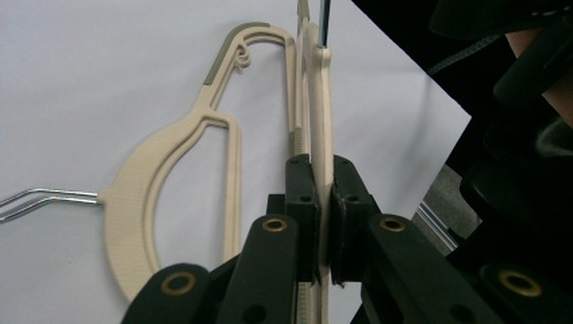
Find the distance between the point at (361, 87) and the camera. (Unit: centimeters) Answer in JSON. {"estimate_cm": 34.1}
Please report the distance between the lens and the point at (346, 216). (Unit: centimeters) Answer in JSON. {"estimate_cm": 7.9}
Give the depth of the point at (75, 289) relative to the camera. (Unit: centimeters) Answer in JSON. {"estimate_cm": 13.9}
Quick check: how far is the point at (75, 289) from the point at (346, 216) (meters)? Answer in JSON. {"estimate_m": 0.140}
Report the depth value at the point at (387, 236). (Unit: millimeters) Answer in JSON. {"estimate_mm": 67}
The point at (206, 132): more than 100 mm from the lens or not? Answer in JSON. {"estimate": true}
